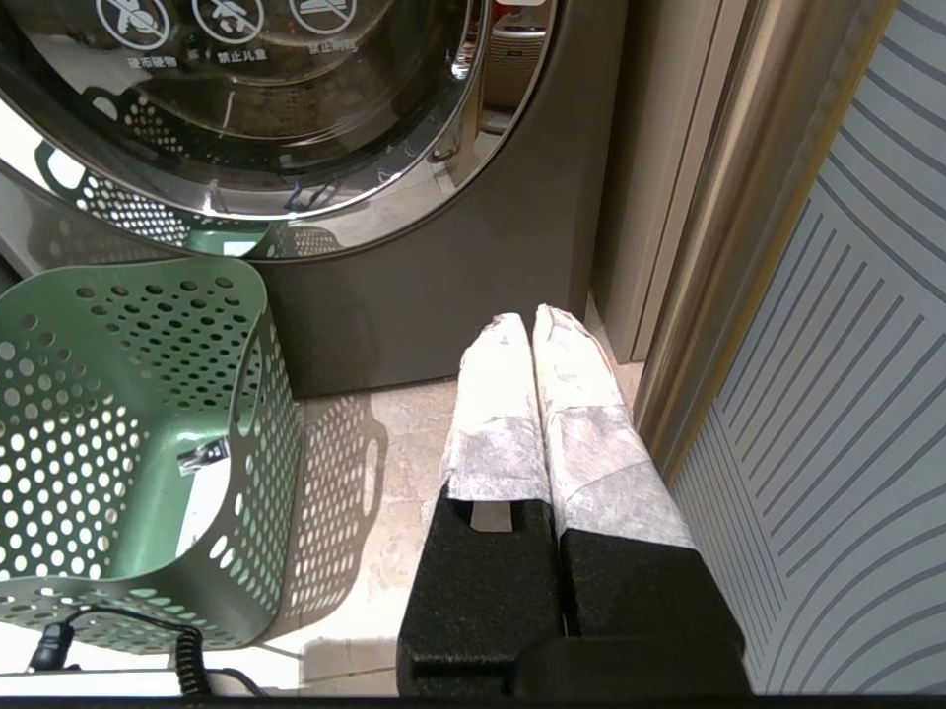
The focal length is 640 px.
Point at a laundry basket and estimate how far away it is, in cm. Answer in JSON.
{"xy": [117, 360], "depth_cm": 80.3}
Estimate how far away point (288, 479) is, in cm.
80.4
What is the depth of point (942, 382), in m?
0.22
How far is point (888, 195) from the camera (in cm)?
23.2
